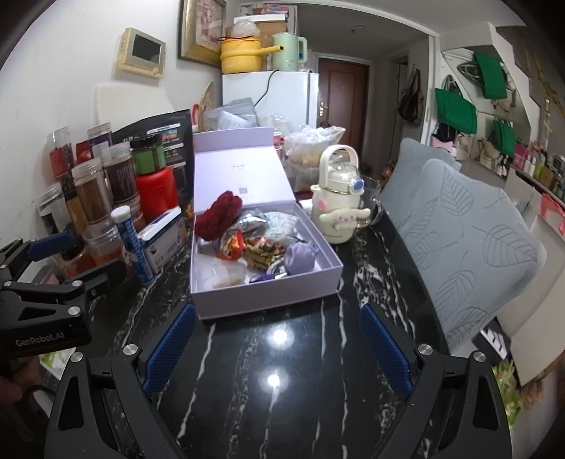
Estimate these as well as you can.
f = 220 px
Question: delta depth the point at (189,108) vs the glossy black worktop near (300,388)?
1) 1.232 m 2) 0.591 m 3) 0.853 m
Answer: 2)

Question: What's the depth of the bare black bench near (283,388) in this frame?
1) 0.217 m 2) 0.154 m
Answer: 1)

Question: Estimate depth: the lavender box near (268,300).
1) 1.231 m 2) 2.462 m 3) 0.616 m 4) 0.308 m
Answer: 4)

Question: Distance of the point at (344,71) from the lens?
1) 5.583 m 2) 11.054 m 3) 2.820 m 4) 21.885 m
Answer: 3)

